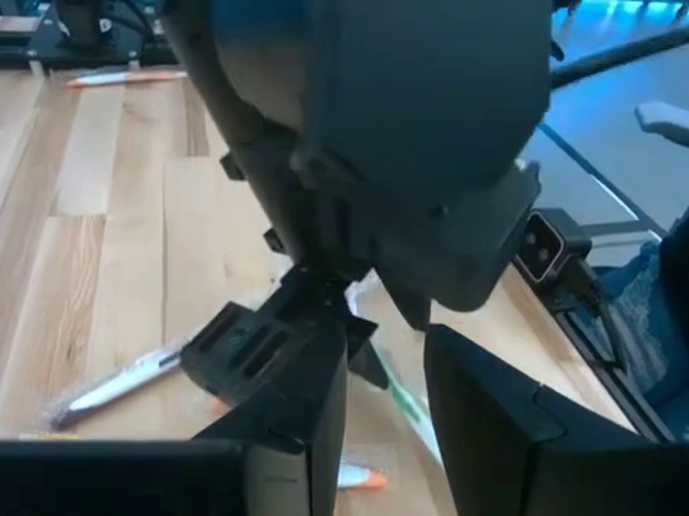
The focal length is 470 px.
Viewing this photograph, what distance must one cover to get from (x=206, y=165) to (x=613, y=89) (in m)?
3.419

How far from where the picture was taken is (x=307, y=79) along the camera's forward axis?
0.091 metres

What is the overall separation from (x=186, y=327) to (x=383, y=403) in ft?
0.446

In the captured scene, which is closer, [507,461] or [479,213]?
[507,461]

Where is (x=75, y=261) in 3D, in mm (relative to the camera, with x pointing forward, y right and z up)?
(342, -195, -3)

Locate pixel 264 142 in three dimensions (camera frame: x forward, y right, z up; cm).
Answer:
(16.7, -2.8, 4.1)

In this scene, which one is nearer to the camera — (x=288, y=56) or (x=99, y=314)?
(x=288, y=56)

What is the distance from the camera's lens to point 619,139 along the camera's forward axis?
100.68 inches

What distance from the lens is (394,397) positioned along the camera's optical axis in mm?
287

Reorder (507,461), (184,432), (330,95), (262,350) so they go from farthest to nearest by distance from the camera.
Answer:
(184,432)
(262,350)
(330,95)
(507,461)

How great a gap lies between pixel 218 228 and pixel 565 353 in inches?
10.99

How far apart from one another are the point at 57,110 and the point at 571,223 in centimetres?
51.1

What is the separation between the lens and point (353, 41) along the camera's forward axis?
0.279 feet

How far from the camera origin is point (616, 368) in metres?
0.323

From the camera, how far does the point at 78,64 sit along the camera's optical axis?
560mm

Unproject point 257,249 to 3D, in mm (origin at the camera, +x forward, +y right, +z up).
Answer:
(372, -68, 6)

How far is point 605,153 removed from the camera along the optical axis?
240.6 cm

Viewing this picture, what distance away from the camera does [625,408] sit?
0.299 m

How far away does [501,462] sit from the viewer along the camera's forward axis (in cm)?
6.7

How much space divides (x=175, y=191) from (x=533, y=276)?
0.308m

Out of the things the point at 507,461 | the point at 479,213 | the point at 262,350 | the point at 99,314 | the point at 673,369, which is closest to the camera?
the point at 507,461

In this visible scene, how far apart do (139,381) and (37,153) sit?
0.939 feet

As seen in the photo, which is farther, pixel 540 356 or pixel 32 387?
pixel 540 356
